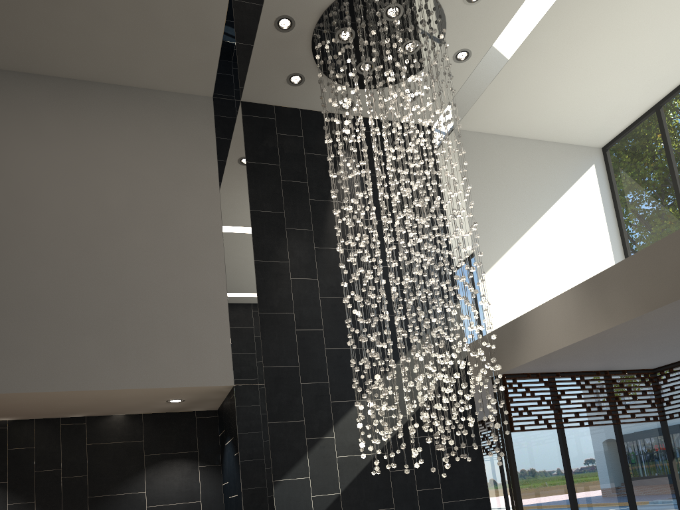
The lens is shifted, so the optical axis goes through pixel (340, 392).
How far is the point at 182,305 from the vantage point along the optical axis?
5.50 metres

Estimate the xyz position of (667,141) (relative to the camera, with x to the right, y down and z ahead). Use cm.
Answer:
(392, -302, 687)

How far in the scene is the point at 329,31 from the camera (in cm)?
538

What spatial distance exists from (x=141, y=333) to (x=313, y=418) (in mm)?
1806

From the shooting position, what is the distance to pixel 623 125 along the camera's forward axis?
737cm

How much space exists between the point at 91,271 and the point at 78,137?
1377 mm

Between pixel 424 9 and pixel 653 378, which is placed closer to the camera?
pixel 424 9

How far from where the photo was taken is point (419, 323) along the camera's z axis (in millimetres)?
6308

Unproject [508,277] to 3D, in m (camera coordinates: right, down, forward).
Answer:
(2.01, -1.38, 6.84)

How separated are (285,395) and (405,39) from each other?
355 centimetres

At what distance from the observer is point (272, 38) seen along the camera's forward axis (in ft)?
17.7

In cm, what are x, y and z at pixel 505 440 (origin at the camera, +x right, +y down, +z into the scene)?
(183, 53, 632)

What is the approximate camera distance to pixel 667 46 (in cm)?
606

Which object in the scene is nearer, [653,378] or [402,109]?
[402,109]

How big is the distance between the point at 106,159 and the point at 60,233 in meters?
0.90

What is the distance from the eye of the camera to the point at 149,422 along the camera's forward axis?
6417 millimetres

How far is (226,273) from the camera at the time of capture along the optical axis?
18.7ft

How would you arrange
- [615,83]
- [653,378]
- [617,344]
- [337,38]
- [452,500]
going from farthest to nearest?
[653,378], [615,83], [452,500], [617,344], [337,38]

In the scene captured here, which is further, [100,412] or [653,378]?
[653,378]

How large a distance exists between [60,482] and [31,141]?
132 inches

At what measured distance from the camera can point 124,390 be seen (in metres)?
5.20

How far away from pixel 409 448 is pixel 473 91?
4064 mm

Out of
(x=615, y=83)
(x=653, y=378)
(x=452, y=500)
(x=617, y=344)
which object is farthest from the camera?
(x=653, y=378)
